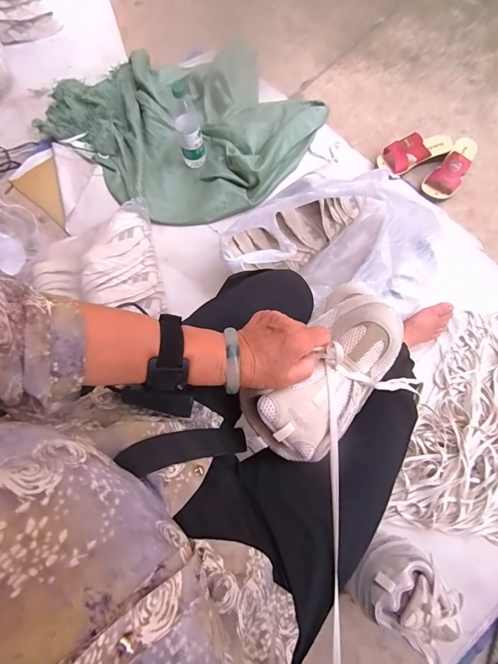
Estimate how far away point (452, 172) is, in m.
0.923
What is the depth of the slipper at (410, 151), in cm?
97.0
